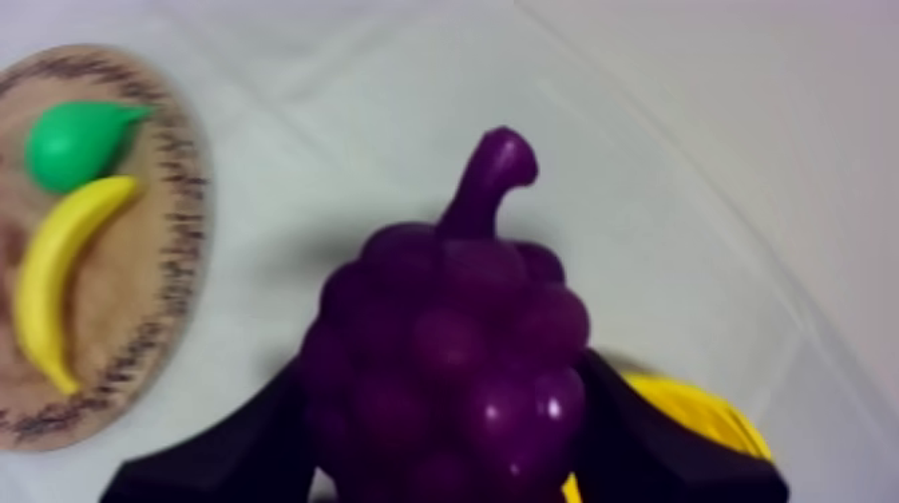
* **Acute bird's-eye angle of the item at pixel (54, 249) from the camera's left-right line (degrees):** 75
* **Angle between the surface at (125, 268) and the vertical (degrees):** 84
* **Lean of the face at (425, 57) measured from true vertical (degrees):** 90
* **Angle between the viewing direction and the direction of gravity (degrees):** 15
